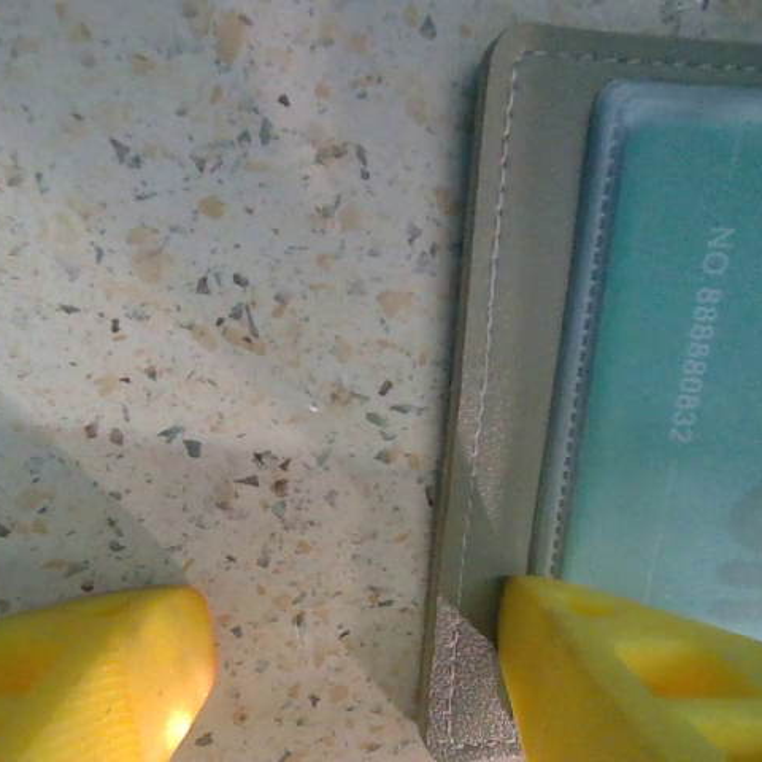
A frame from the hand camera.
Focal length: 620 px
(1) Relative to the fingertips, is the grey card holder at (x=545, y=72) or the teal card at (x=692, y=483) nearer?
Solution: teal card
